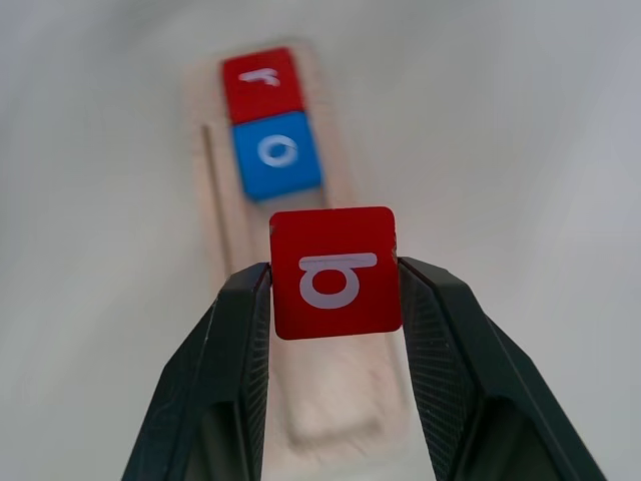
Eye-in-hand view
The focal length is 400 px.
(1) If the red block at <335, 270> gets picked up only if it is not farther from the camera than the blue block at <276, 155>, does the red block at <335, 270> get picked up?
a. yes
b. no
Solution: a
(2) Cutting a taut straight cable from the camera to each object, which object, the red block at <335, 270> or the blue block at <276, 155>, gets the shorter cable?
a. the blue block
b. the red block
Solution: b
